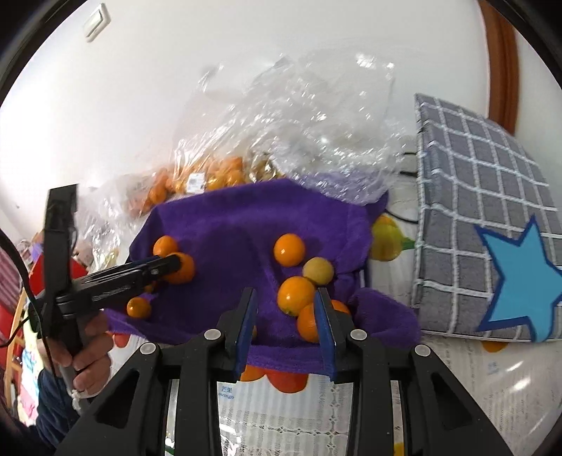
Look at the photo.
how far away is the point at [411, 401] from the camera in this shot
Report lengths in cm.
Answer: 4.6 cm, roughly.
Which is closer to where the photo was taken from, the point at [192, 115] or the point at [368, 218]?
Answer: The point at [368, 218], I think.
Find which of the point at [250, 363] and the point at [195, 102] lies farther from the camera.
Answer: I'd go with the point at [195, 102].
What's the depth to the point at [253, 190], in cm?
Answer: Around 28.4 cm.
